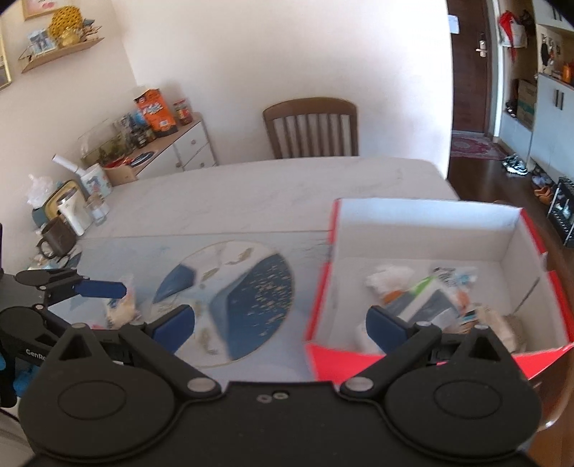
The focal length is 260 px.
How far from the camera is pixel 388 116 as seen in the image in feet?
3.61

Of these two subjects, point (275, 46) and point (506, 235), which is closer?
point (506, 235)

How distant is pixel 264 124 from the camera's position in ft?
3.96

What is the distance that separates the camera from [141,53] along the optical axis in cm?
103.6

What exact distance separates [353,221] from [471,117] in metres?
3.06

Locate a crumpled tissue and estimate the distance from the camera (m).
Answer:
(389,278), 0.340 m

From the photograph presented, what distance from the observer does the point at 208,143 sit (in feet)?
4.51

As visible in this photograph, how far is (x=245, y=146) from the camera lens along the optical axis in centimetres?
137.8

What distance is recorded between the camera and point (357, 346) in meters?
0.29

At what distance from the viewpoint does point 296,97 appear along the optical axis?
1139 millimetres

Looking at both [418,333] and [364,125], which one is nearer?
[418,333]

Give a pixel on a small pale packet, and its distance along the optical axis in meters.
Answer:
(120, 311), 0.365 meters

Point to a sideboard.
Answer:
(172, 144)

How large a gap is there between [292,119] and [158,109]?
2.192 ft

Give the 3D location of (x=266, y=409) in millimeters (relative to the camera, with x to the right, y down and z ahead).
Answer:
(-3, 34, 47)

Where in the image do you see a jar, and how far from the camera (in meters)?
[98, 210], 0.699 meters

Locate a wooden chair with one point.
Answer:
(312, 129)

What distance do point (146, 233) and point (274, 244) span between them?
33.9 cm

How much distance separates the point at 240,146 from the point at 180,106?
0.40 metres

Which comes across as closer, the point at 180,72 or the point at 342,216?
the point at 342,216

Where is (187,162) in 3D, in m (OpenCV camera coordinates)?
(-0.456, -0.403, 1.203)

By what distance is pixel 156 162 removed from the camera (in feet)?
3.26
